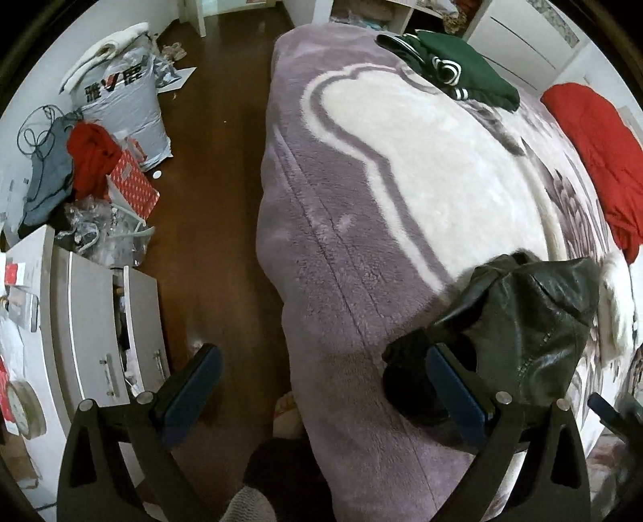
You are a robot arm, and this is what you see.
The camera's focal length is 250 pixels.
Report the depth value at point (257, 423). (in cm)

The camera is 52.6 centimeters from point (257, 423).

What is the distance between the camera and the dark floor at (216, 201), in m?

About 0.644 meters.

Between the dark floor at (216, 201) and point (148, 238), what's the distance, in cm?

Approximately 22.7 centimeters.

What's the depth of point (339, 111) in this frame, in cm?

Close to 26.1 centimeters.

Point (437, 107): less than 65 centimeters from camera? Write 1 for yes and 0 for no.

1

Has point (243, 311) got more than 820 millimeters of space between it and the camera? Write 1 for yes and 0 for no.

0

